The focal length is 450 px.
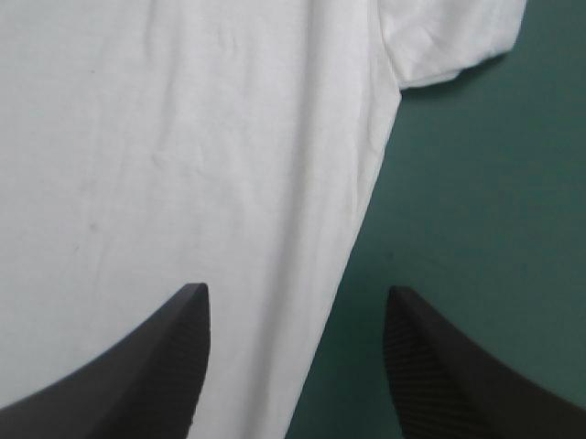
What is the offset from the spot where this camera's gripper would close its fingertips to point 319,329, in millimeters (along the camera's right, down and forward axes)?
(13, 36, 111)

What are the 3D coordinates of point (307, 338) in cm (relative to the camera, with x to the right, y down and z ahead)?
(0.8, 7.2, 23.3)

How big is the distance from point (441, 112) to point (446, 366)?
0.620 ft

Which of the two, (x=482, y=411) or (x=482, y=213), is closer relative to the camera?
(x=482, y=411)

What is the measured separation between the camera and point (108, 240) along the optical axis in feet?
0.835

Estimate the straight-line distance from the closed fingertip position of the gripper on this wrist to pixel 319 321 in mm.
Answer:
117

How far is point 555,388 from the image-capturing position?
0.215 metres

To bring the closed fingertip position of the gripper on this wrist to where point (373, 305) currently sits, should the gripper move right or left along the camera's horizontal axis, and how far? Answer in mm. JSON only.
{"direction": "right", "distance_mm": 40}

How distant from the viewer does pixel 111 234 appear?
25.5 centimetres

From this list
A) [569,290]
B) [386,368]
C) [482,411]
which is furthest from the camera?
[569,290]

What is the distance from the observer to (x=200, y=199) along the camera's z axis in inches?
9.93

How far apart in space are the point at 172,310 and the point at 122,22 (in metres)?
0.238

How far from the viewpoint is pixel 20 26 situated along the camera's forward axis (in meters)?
0.291

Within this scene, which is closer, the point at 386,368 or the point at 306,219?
the point at 386,368

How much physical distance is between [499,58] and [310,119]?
10.7 centimetres

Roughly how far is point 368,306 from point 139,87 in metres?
0.182

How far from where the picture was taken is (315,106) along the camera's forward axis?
0.253 metres

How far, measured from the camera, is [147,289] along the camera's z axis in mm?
247

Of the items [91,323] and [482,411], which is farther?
[91,323]

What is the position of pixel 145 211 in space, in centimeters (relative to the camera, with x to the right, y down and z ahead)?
(-8.3, 0.7, 25.5)

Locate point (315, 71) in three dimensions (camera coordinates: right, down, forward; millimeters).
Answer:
(13, -72, 258)

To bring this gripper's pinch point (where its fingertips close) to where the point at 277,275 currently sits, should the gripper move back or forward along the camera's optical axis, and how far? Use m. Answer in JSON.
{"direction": "forward", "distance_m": 0.118}

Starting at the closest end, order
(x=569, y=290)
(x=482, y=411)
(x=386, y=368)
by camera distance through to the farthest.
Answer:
(x=482, y=411) < (x=386, y=368) < (x=569, y=290)

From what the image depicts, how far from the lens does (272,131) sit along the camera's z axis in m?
0.254

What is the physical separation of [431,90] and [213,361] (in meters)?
0.186

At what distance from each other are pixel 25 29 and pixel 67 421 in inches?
11.84

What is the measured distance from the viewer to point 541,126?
0.238 m
